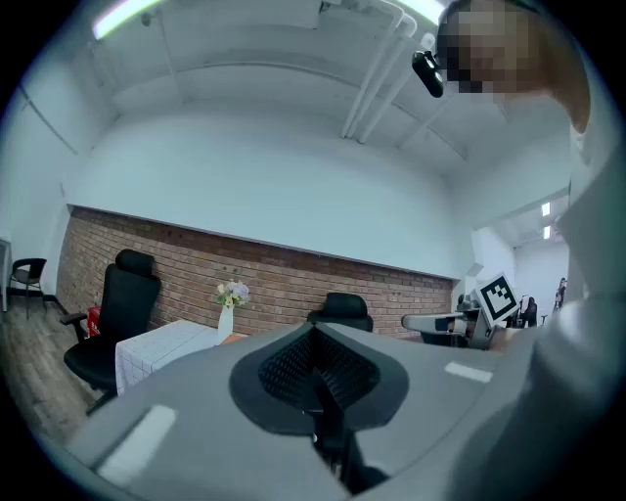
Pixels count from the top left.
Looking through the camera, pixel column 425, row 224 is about 55.0 inches away.
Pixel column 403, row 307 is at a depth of 49.3 inches.
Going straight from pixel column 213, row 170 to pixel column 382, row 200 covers 59.8 inches.
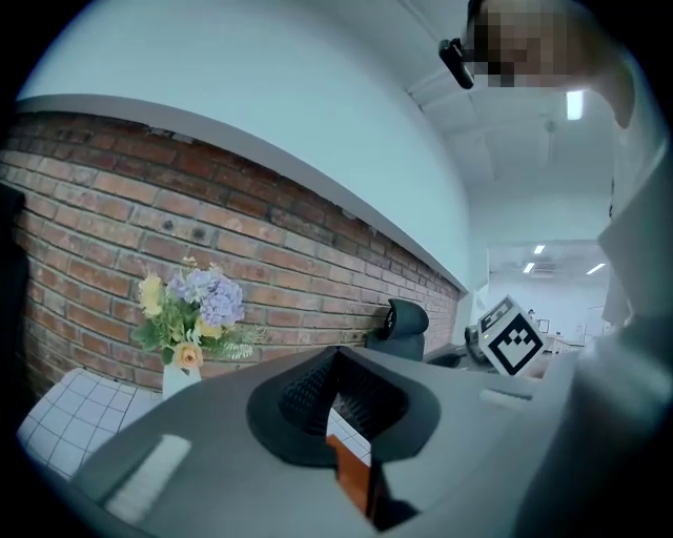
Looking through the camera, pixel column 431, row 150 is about 37.3 inches away.
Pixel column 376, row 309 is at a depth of 28.2 inches.
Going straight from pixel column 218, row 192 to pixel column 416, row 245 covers 31.3 inches.
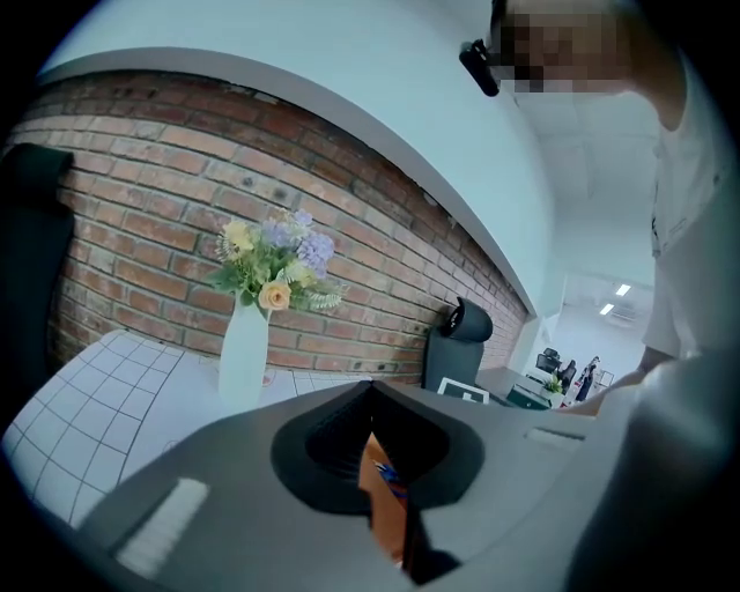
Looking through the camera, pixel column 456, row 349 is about 26.3 inches away.
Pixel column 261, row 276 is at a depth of 9.0 inches.
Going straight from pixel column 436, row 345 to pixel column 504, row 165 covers 35.3 inches.
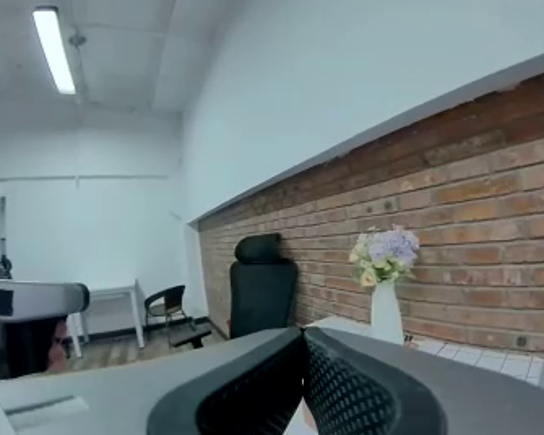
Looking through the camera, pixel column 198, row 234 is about 134.3 inches away.
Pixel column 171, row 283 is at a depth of 127.8 inches.
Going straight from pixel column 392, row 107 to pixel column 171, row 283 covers 133.6 inches.
